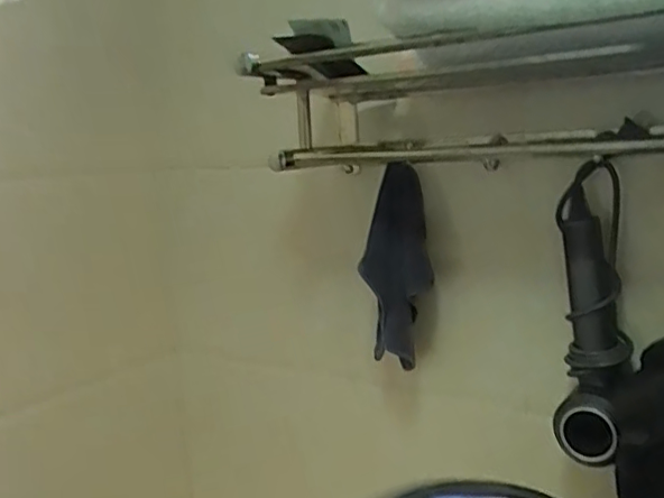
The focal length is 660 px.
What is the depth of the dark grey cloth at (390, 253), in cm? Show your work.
Opposite edges: (386, 165), (414, 367)
Physical span ≈ 24.1 cm
Span in the image = √((414 - 386)² + (367 - 165)²) = 204 px
Depth = focal length · physical span / span in the image = 660 · 24.1 / 204 = 78.0 cm
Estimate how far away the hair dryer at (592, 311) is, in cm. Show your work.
Opposite edges: (596, 158), (594, 466)
Physical span ≈ 31.1 cm
Span in the image = √((596 - 594)² + (466 - 158)²) = 308 px
Depth = focal length · physical span / span in the image = 660 · 31.1 / 308 = 66.6 cm
